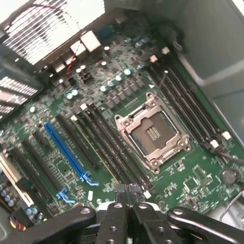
Question: Estimate the camera's range to the empty processor socket at (151, 133).
1. 139 mm
2. 289 mm
Answer: 2.

Question: Estimate how far from the lens point (228, 118) is.
1. 280 mm
2. 471 mm
Answer: 1.

Question: From the camera, how far is point (48, 165)?
1. 287 mm
2. 543 mm
Answer: 1.

Question: Camera distance of point (21, 144)?
1. 89 mm
2. 50 mm
3. 285 mm
4. 159 mm
Answer: 3.

Question: Is point (187, 118) out past 100 mm from the camera?
1. No
2. Yes
Answer: 2.

